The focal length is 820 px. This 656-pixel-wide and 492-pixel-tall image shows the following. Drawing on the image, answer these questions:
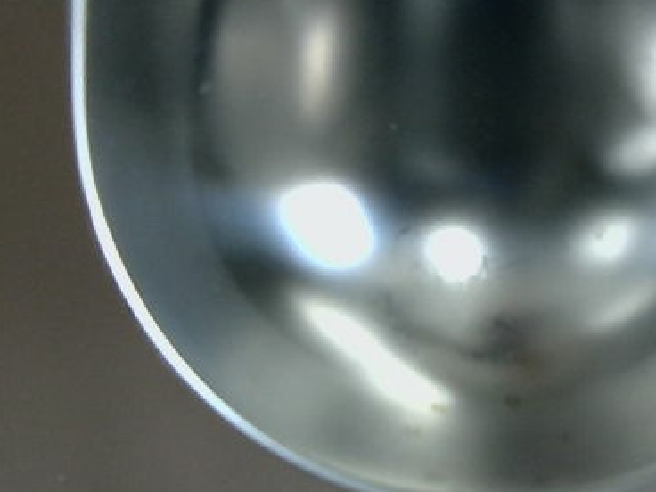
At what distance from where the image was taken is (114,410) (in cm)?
19.5

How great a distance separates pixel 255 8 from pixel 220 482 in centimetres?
11.8

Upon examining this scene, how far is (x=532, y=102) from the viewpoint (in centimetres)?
12.8

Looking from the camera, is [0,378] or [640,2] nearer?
[640,2]

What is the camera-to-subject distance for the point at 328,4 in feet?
0.43

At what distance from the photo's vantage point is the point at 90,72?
0.432 ft

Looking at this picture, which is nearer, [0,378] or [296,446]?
[296,446]

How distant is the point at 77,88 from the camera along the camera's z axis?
5.18 inches

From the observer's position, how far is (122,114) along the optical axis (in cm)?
13.2

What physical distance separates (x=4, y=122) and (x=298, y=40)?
0.07m

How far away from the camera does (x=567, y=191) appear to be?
127 mm

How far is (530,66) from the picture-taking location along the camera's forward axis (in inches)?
5.02

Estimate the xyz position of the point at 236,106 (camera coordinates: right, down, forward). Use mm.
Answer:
(-15, -22, 133)

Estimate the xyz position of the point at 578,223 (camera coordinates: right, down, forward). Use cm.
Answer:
(3.9, -0.4, 12.6)

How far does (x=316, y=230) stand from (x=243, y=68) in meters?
0.03

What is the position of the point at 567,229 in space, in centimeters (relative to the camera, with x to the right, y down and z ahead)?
(3.8, -0.3, 12.6)

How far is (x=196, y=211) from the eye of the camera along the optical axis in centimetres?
13.1

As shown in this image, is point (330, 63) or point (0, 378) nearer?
point (330, 63)

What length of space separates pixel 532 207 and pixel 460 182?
0.039ft

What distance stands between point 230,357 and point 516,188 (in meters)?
0.05

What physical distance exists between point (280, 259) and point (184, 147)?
0.02m
